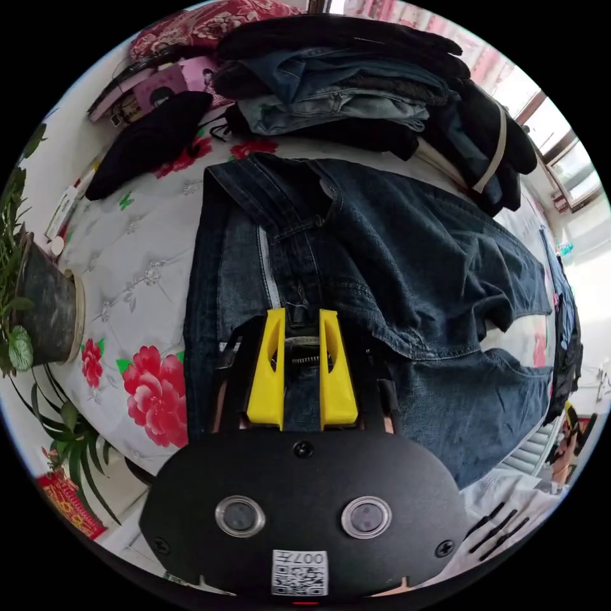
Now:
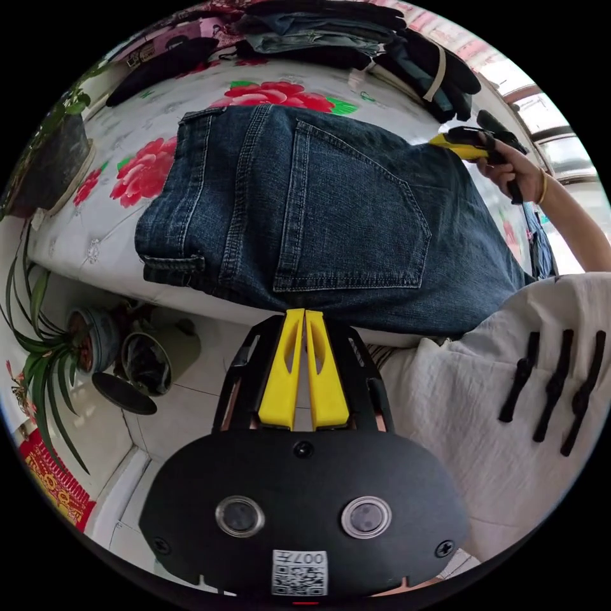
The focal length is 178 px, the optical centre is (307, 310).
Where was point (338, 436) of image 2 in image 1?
on the gripper
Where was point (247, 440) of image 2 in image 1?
on the gripper
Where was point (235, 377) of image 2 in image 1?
on the gripper
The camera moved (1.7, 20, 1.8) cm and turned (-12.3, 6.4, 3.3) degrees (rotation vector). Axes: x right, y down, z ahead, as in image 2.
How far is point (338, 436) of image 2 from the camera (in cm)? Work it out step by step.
Same point in image 1: it moves with the camera, so can't triangulate
Depth by eye ≈ 4.9 cm
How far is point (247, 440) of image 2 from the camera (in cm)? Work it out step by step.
Same point in image 1: it moves with the camera, so can't triangulate
Depth by eye ≈ 4.7 cm
